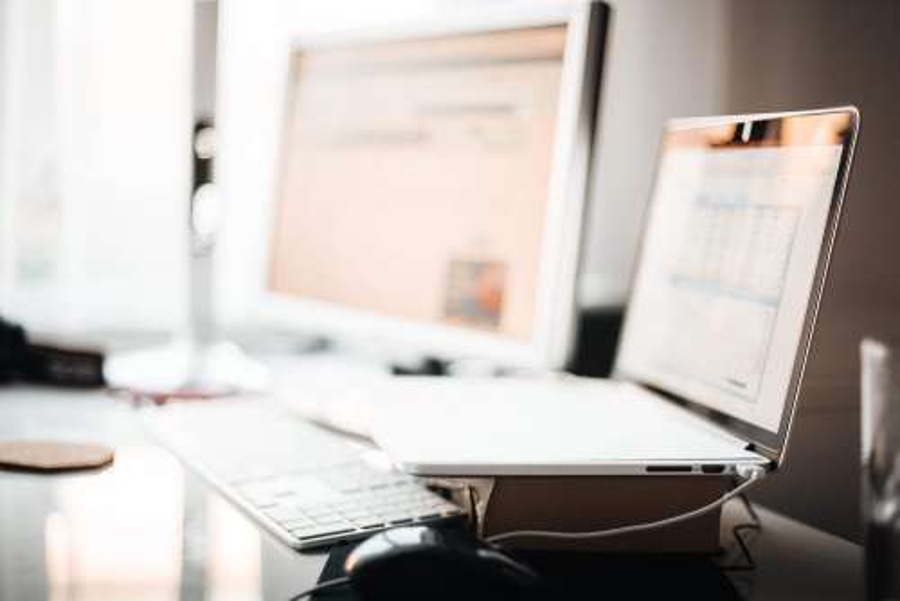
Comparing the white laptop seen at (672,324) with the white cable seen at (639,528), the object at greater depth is the white laptop.
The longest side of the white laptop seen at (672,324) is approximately 35.3 cm.
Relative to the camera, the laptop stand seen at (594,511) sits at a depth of 102.3 cm.
